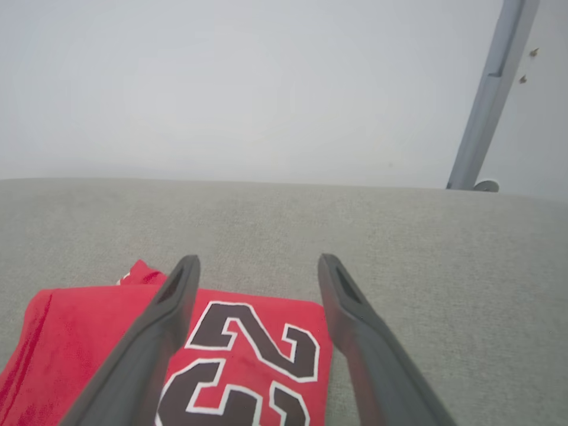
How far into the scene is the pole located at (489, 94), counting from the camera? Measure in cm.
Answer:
48.3 centimeters
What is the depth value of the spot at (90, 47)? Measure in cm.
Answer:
49.8 centimeters
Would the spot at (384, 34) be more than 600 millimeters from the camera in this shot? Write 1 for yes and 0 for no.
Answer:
0
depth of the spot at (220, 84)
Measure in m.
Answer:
0.519 meters
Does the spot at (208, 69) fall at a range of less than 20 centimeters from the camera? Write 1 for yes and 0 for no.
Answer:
0
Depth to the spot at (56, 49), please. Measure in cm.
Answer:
50.5 centimeters
